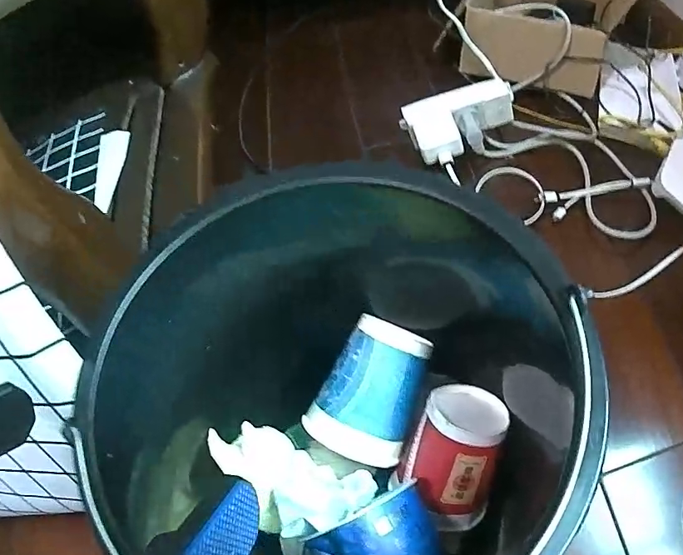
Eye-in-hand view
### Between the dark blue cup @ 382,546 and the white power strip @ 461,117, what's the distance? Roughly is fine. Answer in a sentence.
Between the dark blue cup @ 382,546 and the white power strip @ 461,117, the distance is 48 cm.

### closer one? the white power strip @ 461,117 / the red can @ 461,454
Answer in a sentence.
Looking at the white power strip @ 461,117 and the red can @ 461,454, what sits nearer the lens is the red can.

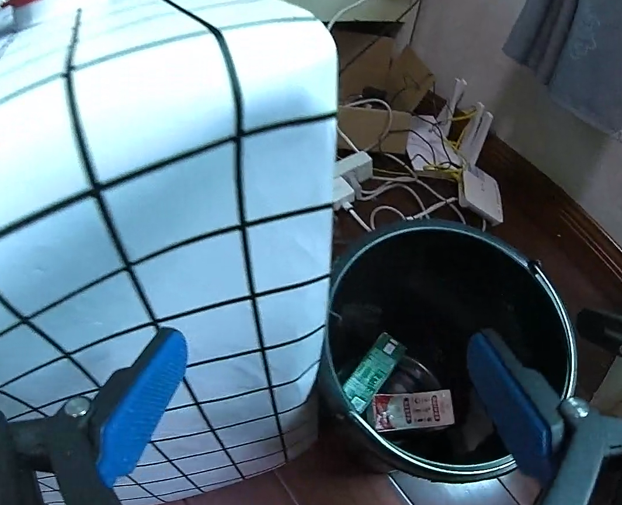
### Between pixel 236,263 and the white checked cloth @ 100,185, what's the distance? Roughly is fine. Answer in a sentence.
Between pixel 236,263 and the white checked cloth @ 100,185, the distance is 7 cm.

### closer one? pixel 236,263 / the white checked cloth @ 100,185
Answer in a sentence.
Looking at pixel 236,263 and the white checked cloth @ 100,185, what sits nearer the lens is the white checked cloth @ 100,185.

